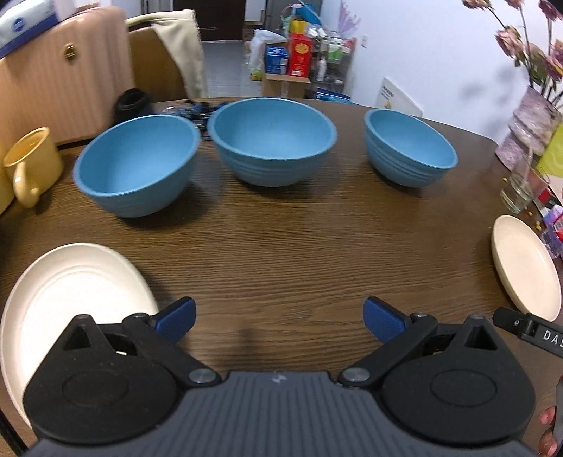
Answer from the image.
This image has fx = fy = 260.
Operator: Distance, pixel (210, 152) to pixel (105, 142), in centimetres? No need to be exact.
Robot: My estimate is 16 centimetres.
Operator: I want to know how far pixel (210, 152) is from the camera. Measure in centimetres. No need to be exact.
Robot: It's roughly 36 centimetres from the lens.
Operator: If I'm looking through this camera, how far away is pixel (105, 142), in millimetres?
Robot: I'd estimate 267 millimetres.
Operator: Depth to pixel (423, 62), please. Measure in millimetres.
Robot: 898 millimetres.
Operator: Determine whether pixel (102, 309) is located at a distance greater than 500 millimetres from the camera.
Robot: no
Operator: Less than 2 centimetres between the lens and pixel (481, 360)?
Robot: no
